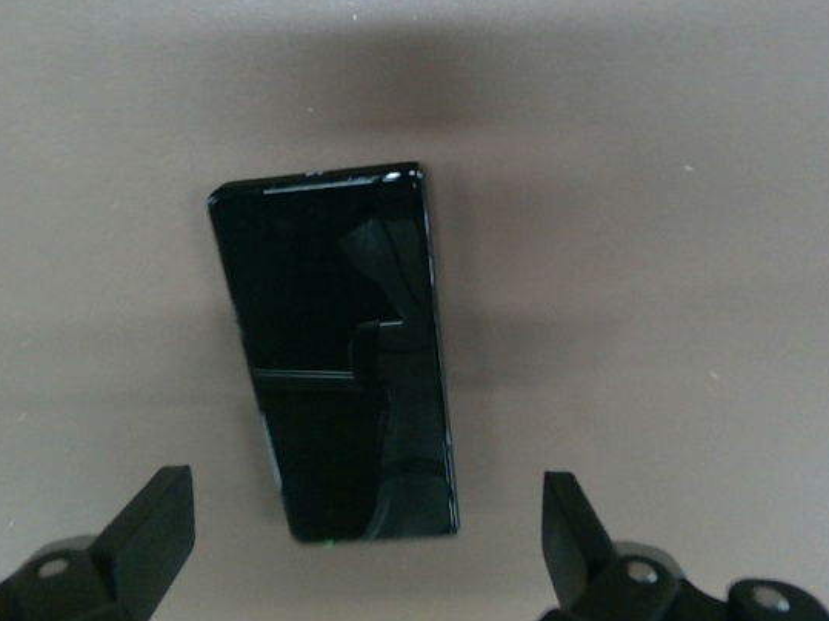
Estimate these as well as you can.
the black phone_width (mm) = 70
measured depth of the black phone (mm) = 199
